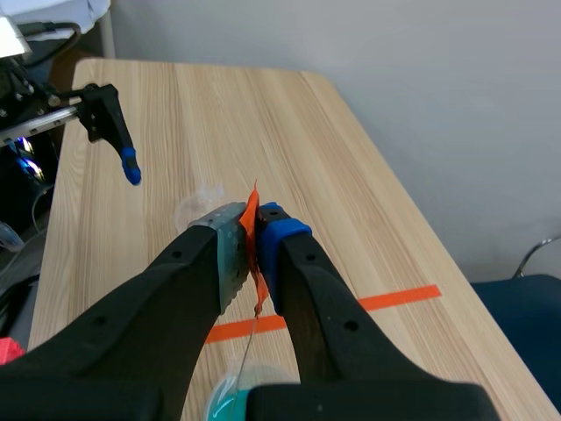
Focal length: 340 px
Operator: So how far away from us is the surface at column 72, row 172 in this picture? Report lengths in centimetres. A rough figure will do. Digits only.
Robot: 53
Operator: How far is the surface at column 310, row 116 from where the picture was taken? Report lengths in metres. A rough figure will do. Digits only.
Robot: 0.78
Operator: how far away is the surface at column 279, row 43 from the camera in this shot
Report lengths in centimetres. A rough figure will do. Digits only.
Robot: 88
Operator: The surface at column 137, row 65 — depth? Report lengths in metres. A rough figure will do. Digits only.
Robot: 0.78
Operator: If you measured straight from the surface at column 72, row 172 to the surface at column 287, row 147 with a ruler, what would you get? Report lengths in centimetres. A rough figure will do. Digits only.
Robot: 38
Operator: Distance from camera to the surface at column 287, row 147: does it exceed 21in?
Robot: Yes.
